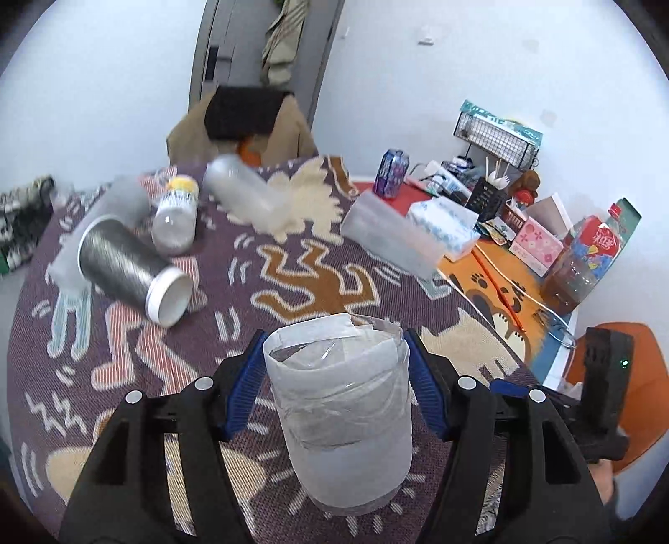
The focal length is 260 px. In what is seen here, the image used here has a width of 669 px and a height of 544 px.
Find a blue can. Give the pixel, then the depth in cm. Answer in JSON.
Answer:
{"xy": [391, 172], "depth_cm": 55.3}

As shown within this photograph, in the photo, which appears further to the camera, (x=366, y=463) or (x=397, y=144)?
(x=397, y=144)

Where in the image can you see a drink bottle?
(586,255)

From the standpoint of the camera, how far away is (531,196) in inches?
23.57

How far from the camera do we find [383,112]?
3.735ft

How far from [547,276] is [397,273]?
17.76 inches

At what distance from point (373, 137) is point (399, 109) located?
0.234 metres

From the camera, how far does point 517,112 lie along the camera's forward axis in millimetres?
614

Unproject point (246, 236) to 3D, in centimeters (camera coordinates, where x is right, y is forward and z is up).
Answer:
(-13.2, 37.0, 4.9)

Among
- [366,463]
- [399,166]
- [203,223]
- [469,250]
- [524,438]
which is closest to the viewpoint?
[524,438]

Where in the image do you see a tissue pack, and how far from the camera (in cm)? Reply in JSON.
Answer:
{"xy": [448, 222], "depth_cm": 46.1}

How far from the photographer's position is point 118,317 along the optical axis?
21.2 cm

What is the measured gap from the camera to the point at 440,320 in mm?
333

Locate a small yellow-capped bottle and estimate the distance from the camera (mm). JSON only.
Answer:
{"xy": [176, 214], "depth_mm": 288}

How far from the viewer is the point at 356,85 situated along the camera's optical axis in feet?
4.042

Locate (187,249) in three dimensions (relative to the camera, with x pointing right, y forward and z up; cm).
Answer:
(-20.6, 31.7, 2.7)

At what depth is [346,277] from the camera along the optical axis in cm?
35.3

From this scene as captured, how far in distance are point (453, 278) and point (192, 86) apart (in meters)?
1.663

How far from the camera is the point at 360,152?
1365mm

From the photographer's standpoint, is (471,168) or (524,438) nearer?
(524,438)

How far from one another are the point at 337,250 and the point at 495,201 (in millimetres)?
552
